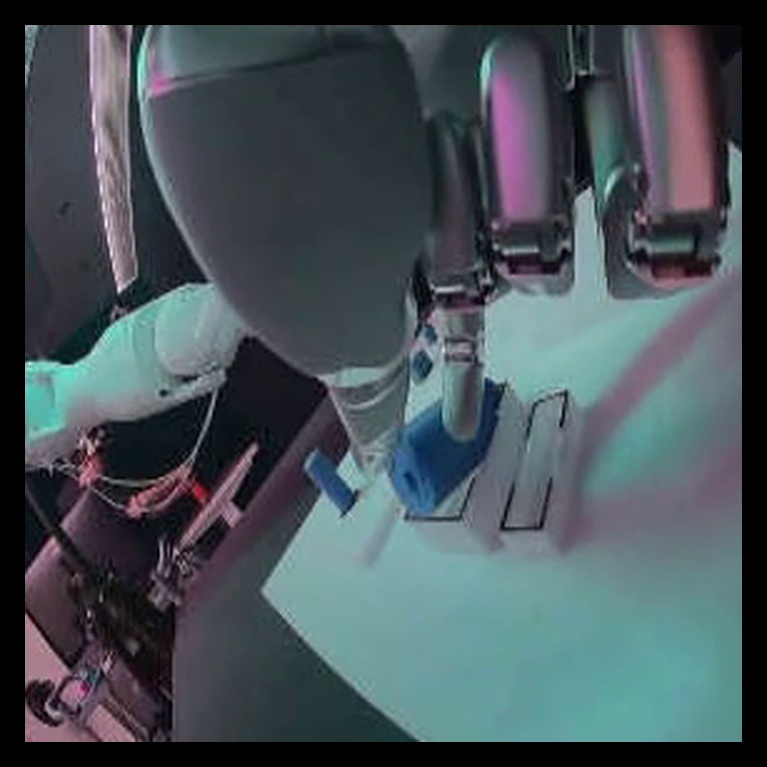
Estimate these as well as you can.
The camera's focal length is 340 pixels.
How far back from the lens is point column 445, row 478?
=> 133 millimeters.
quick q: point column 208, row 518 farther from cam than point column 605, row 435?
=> Yes.
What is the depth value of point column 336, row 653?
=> 160 millimeters.
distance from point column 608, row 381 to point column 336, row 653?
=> 173 millimeters.
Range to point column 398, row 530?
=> 191 millimeters.
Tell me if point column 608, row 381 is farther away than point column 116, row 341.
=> No.
